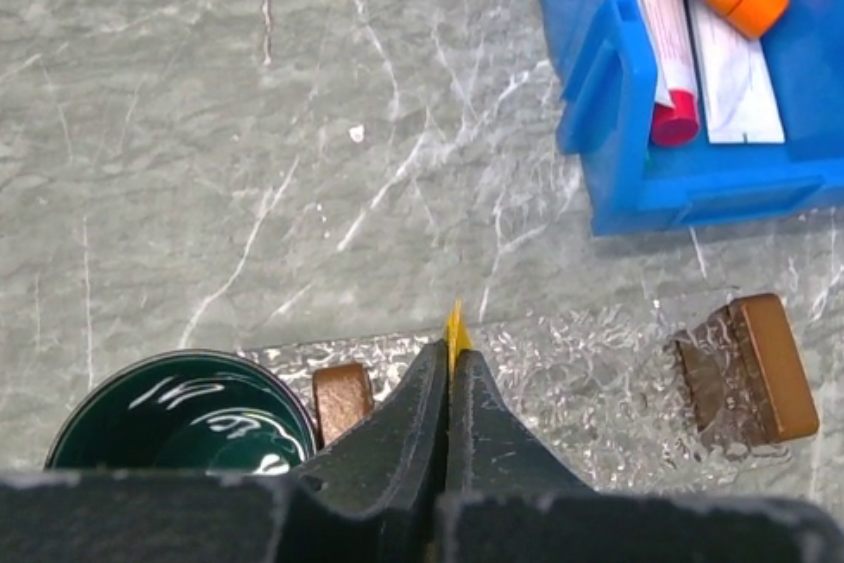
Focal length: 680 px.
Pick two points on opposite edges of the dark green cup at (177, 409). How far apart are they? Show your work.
True span ~ 7.7 cm
Edge pixels: (75, 409), (308, 411)
Span in the image = sqrt((308 - 75)**2 + (411 - 409)**2) = 233 px
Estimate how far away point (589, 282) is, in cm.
36.0
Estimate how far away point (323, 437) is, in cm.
24.1
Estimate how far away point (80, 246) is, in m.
0.332
